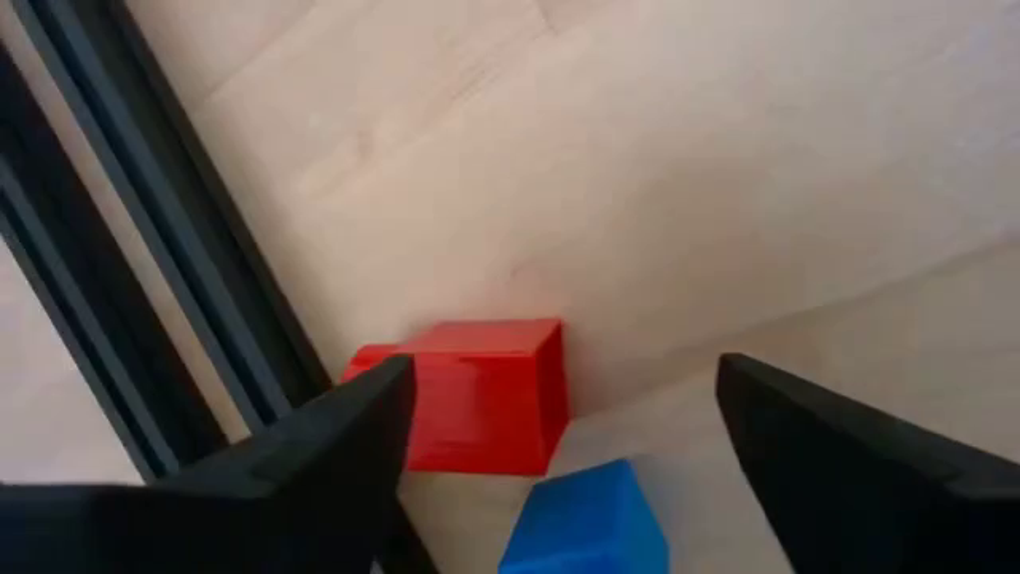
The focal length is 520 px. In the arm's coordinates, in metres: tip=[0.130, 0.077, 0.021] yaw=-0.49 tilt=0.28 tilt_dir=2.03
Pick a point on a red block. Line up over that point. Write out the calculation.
Red block: pixel (470, 396)
Going straight down, the gripper lands at: (580, 338)
Error right in the image ≈ -0.022 m
Error up in the image ≈ -0.007 m
Image right, in the arm's axes = (cos(yaw), sin(yaw)) = (cos(-0.49), sin(-0.49)) = (0.882, -0.471)
Image up, in the arm's axes = (-sin(yaw), cos(yaw)) = (0.471, 0.882)
Move = error right × image right + error up × image up = -0.022 × (0.882, -0.471) + (-0.007) × (0.471, 0.882) = (-0.023, 0.004) m
Goal = tip + move = (0.130, 0.077) + (-0.023, 0.004) = (0.107, 0.081) m
Distance to move = √((-0.023)² + 0.004²) = 0.023 m
Lined up before the move (within 0.02 m)? 0.023 ≥ 0.02, so no
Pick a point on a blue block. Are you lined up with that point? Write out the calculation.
Blue block: pixel (574, 518)
Going straight down, the gripper lands at: (580, 338)
Error right in the image ≈ 0.002 m
Error up in the image ≈ -0.041 m
Image right, in the arm's axes = (cos(yaw), sin(yaw)) = (cos(-0.49), sin(-0.49)) = (0.882, -0.471)
Image up, in the arm's axes = (-sin(yaw), cos(yaw)) = (0.471, 0.882)
Move = error right × image right + error up × image up = 0.002 × (0.882, -0.471) + (-0.041) × (0.471, 0.882) = (-0.018, -0.037) m
Goal = tip + move = (0.130, 0.077) + (-0.018, -0.037) = (0.112, 0.040) m
Distance to move = √((-0.018)² + (-0.037)²) = 0.041 m
Lined up (within 0.02 m)? 0.041 ≥ 0.02, so no
